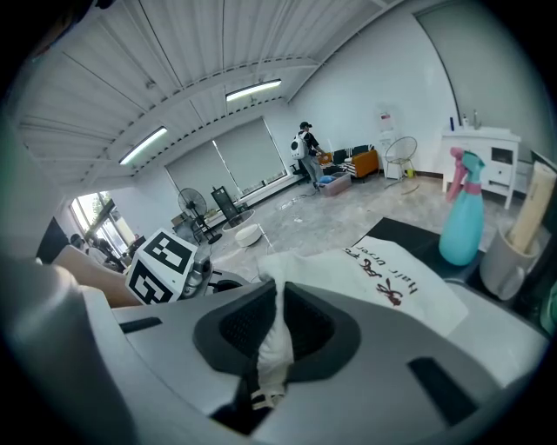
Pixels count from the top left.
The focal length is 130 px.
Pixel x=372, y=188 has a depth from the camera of 1.95 m.
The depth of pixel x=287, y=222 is 2.24 m.
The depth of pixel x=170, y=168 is 3.23 m.
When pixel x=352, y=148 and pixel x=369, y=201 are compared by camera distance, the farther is pixel x=352, y=148.
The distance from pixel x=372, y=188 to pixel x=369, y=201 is 0.47 m.
